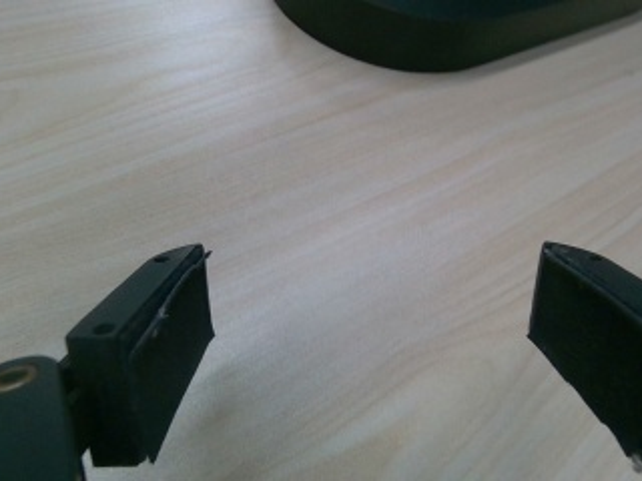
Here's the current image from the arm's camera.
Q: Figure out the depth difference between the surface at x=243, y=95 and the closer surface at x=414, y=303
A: 3.8 centimeters.
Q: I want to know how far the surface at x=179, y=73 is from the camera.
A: 19.4 centimeters.
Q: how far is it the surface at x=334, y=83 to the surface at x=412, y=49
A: 4.1 centimeters.
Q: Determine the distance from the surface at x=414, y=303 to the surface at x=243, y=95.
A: 11.6 centimeters.
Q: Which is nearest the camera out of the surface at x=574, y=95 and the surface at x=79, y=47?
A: The surface at x=79, y=47.
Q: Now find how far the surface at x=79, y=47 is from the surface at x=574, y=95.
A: 24.6 centimeters.
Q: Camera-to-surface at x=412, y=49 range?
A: 20.5 centimeters.
